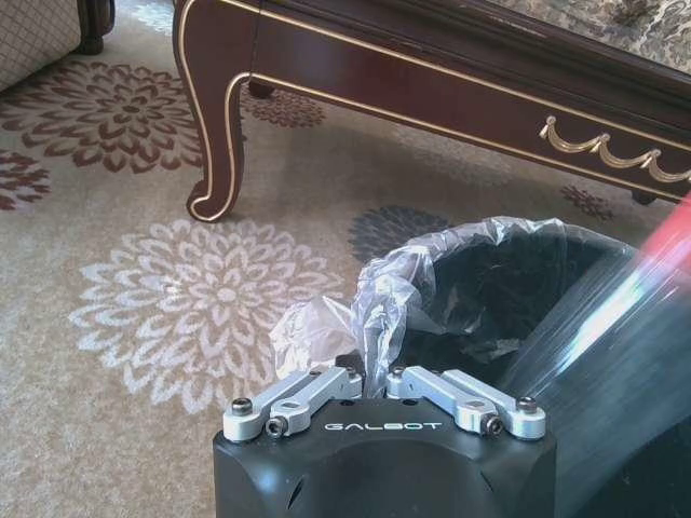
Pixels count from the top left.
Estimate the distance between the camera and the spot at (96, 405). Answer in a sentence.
The estimated depth of the spot at (96, 405) from the camera is 52.3 cm.
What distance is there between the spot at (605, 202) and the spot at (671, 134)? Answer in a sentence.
A straight line from the spot at (605, 202) to the spot at (671, 134) would be 88.7 cm long.
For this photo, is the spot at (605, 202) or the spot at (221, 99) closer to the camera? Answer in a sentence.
Of the spot at (605, 202) and the spot at (221, 99), nearest the camera position is the spot at (221, 99).
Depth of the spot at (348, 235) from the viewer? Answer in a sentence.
From where the picture was taken, the spot at (348, 235) is about 92.1 cm away.
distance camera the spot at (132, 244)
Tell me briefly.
The depth at the spot at (132, 244) is 73.1 cm.
